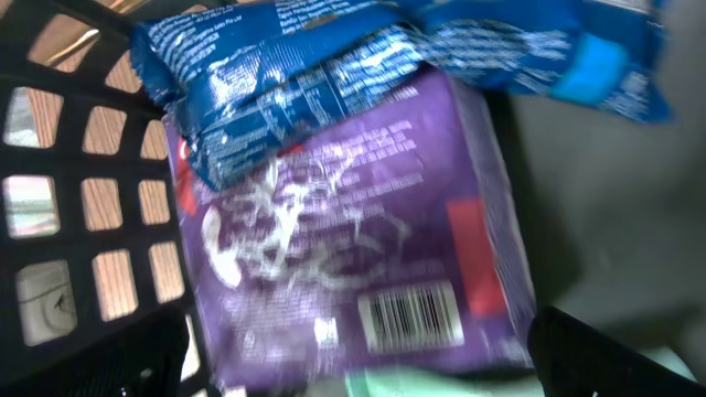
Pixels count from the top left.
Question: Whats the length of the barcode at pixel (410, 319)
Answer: 32 mm

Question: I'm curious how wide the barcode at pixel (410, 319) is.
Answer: 21 mm

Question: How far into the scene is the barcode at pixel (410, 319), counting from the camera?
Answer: 117 mm

